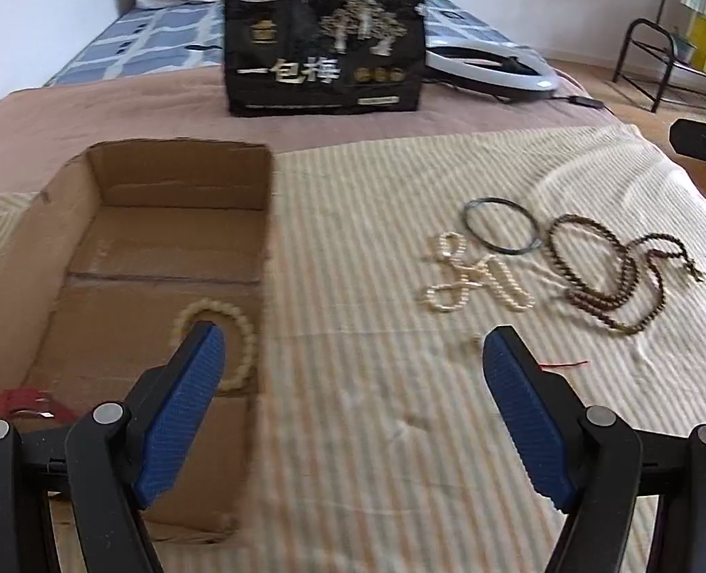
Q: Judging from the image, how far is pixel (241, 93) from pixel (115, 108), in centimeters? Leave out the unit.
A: 18.6
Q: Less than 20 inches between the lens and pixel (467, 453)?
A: yes
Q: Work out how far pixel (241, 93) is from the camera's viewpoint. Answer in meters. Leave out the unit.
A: 0.426
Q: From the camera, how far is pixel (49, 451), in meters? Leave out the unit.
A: 0.066
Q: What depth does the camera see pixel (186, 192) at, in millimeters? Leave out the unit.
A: 314
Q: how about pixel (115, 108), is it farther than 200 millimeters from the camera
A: yes
